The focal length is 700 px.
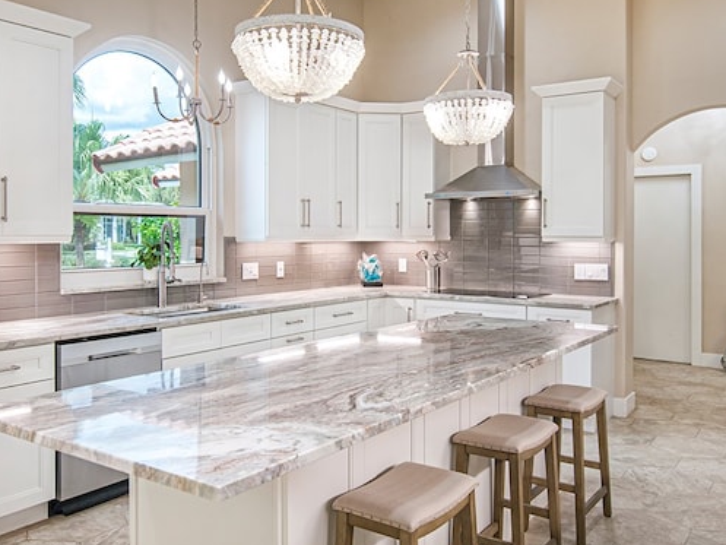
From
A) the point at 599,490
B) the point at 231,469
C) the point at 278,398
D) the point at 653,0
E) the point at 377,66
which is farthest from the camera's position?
the point at 377,66

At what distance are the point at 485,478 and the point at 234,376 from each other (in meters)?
1.30

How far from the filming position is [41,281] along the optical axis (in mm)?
3818

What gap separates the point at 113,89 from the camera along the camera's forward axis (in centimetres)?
434

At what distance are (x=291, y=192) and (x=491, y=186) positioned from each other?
147 cm

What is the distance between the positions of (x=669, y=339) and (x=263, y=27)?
6547mm

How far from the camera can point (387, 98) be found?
6248 millimetres

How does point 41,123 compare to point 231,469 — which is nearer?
point 231,469

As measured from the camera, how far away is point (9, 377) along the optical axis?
3.09 metres

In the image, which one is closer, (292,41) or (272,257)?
(292,41)

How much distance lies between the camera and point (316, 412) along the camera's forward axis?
6.19ft

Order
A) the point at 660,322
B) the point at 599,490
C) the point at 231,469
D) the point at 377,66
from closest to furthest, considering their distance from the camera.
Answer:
the point at 231,469
the point at 599,490
the point at 377,66
the point at 660,322

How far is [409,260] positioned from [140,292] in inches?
102

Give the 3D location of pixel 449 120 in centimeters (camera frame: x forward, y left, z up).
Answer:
(319, -39, 69)

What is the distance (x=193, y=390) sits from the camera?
2128 millimetres

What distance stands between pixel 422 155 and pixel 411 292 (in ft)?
3.71

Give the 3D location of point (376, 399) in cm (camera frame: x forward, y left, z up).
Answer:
(203, -4, -37)

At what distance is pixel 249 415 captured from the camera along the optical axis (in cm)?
185

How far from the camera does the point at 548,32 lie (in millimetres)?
5442

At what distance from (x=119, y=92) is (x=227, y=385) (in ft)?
9.35

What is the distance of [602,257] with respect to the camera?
5298 millimetres

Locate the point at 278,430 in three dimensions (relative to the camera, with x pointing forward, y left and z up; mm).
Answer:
(1723, 208, -388)

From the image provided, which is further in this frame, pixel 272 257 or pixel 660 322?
pixel 660 322
